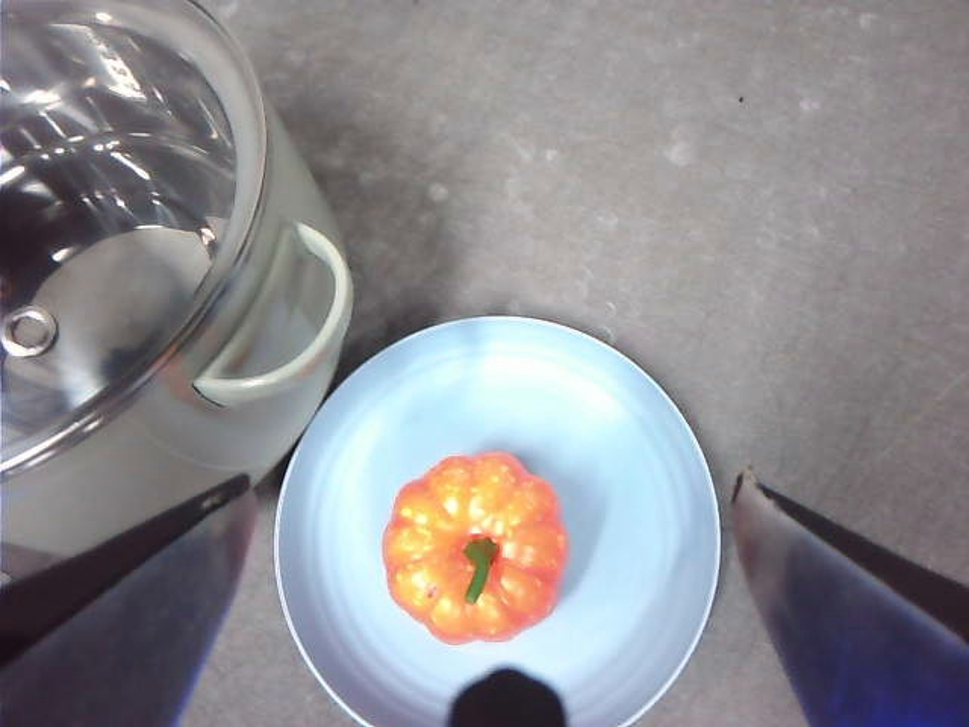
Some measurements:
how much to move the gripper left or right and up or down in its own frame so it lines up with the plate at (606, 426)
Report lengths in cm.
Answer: 5.6 centimetres right and 8.3 centimetres down
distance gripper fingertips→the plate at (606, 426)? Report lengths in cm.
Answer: about 21.8 centimetres
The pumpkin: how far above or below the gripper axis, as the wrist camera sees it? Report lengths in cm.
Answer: 9.4 centimetres down
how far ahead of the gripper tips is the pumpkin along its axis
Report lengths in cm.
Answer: about 11.0 centimetres
